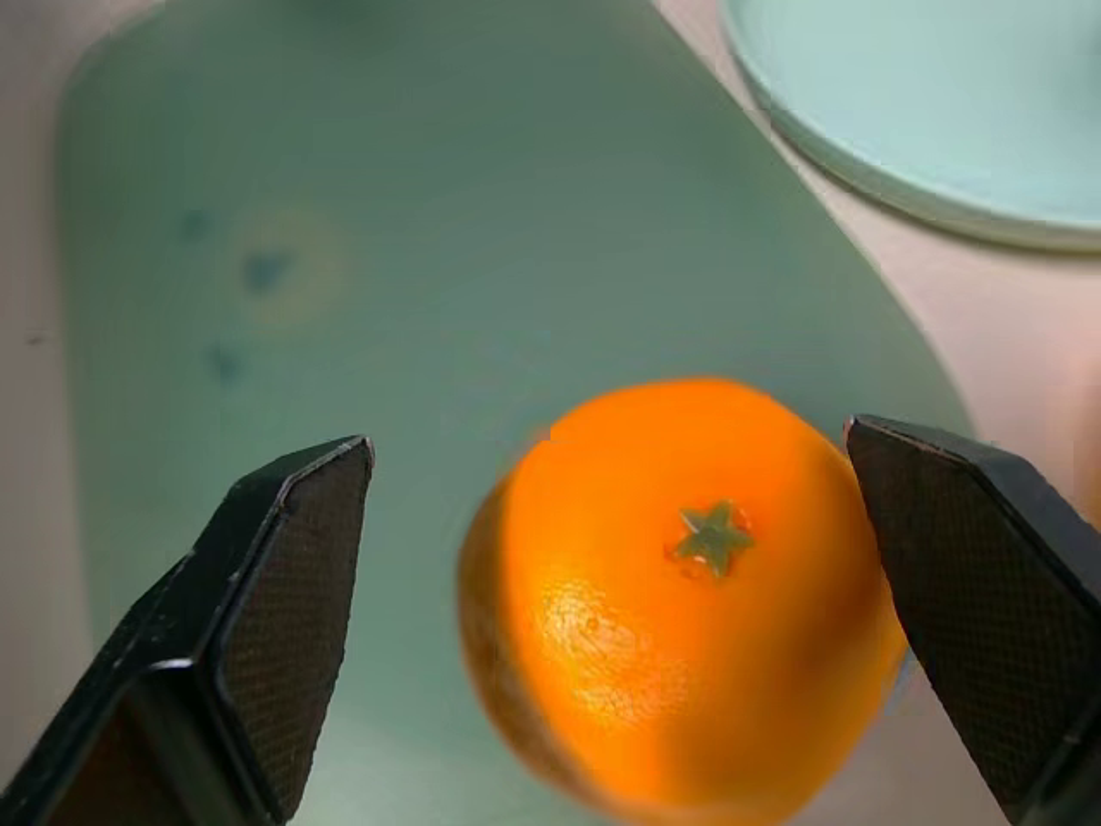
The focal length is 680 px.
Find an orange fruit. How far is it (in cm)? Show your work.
Pixel: (685, 644)
Endpoints: (505, 480), (863, 730)
Size in pixels = √((863 − 505)² + (730 − 480)²) = 437 px
Physical size ≈ 6.2 cm
Depth = focal length × physical size ÷ size in pixels = 680 × 6.2 ÷ 437 = 9.6 cm
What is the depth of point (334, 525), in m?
0.084
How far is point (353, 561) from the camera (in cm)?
9.0
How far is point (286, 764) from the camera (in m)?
0.068
